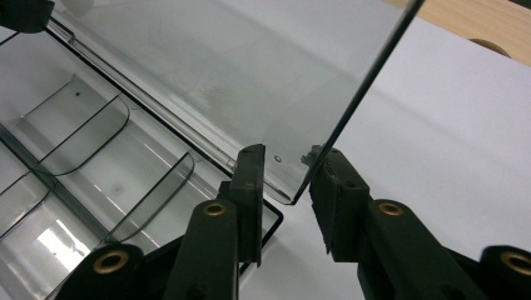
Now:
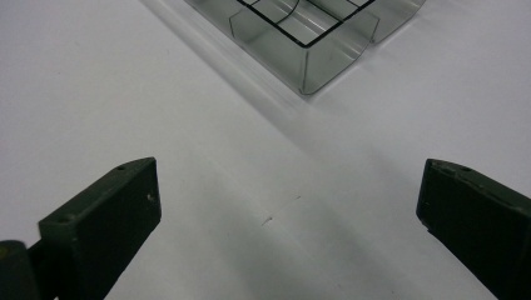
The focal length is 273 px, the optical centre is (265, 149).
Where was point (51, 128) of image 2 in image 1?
out of view
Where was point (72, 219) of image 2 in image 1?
on the gripper
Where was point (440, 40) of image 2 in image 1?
[296, 284]
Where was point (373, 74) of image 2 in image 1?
out of view
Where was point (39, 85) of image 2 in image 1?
out of view
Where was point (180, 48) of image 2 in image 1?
out of view
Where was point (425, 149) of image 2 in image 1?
out of view
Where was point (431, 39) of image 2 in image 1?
[285, 283]
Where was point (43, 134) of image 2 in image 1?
out of view
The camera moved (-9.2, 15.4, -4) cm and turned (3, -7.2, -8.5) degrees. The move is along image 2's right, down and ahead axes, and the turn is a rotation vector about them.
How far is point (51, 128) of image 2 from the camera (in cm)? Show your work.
In image 1: out of view, so can't triangulate
Estimated depth ≈ 16.5 cm
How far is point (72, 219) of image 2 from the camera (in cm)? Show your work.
In image 1: it moves with the camera, so can't triangulate
Estimated depth ≈ 5.4 cm
